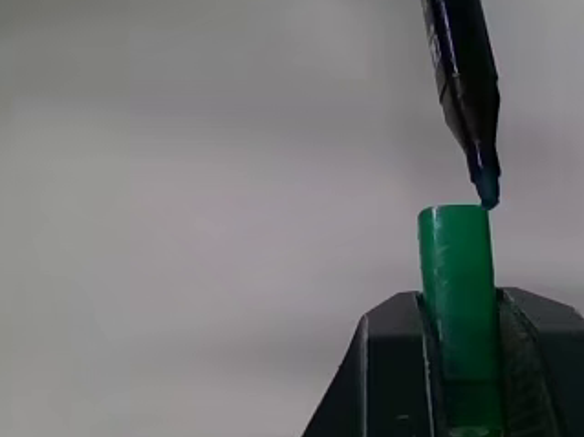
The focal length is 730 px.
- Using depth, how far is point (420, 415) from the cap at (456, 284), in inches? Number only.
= 1.2
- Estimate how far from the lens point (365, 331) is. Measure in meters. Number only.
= 0.083
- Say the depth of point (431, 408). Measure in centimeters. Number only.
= 6.8
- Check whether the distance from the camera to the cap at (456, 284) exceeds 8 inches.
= no
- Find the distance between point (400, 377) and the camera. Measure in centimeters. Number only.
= 7.2
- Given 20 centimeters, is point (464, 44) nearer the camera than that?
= yes
